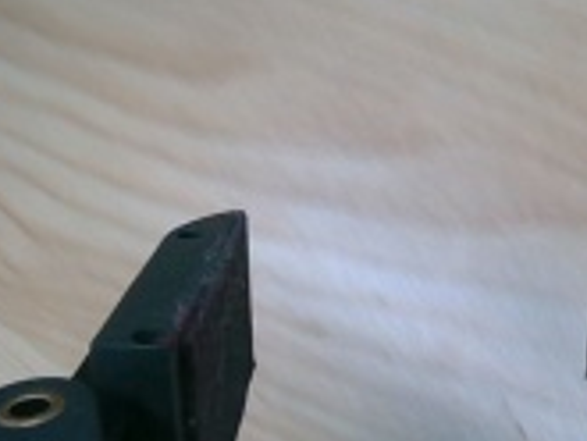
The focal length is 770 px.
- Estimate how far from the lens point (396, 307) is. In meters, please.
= 0.146
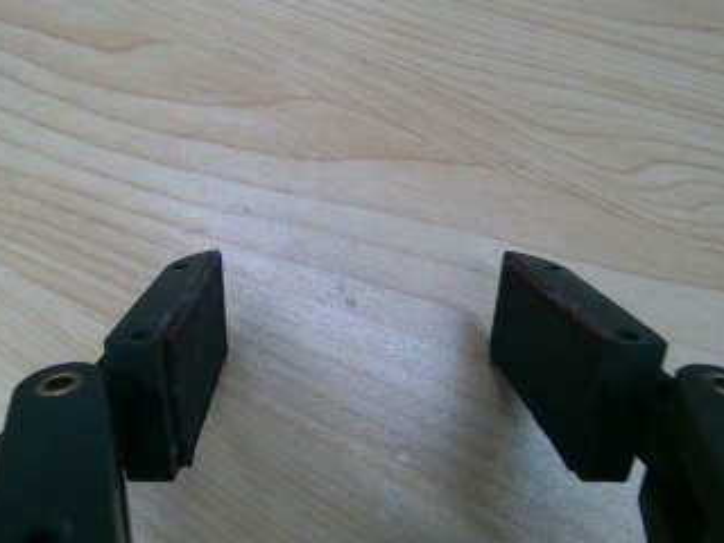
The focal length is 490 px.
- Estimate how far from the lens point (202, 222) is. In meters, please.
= 0.119
